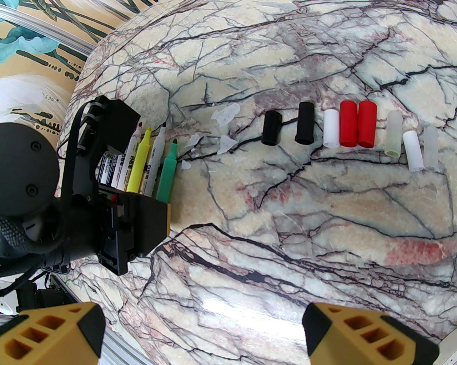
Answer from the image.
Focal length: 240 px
### Going by the picture from the wrist, should the gripper shift up or shift down to point at the white cap at <330, 114>?
up

### Is the yellow marker at <143, 148> positioned less than 10 centimeters from the arm's fingertips? Answer yes or no.
no

### from the fingertips, is the white marker at <161, 145> under 10 centimeters away
Answer yes or no.
no

### right of the claw: the white cap at <330, 114>? Answer yes or no.
yes

### Is my end effector aligned on the green marker at <165, 184> inside 3 centimeters? Answer yes or no.
no

### In the direction the gripper is pointing, how far off is the green marker at <165, 184>?
18.9 centimeters

